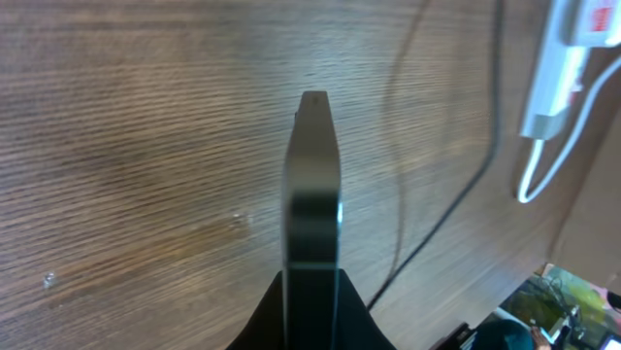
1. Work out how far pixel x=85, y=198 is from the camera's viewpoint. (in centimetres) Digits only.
12.2
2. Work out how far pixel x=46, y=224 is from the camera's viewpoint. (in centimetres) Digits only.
11.7
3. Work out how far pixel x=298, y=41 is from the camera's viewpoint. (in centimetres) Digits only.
15.0
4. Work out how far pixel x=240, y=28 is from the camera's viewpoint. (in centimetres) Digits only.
13.2
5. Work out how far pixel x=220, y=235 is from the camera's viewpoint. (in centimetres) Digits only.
16.5
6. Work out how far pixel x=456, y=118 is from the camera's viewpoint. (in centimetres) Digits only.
26.1
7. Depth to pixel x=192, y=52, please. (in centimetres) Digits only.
12.5
